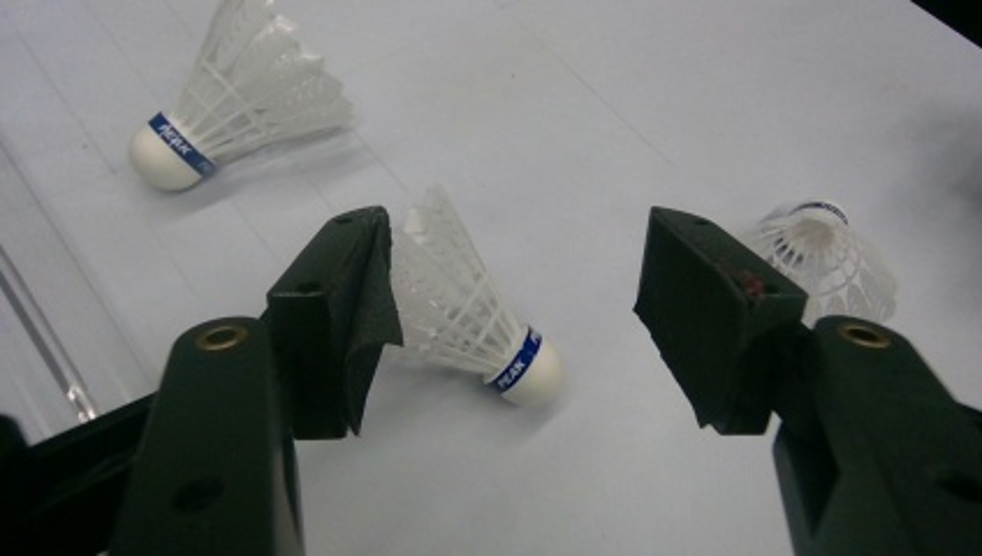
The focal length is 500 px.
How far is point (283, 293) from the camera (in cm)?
7.5
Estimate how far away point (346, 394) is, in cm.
8.2
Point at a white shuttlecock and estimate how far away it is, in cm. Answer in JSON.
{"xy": [464, 332], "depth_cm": 15.9}
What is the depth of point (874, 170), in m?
0.279
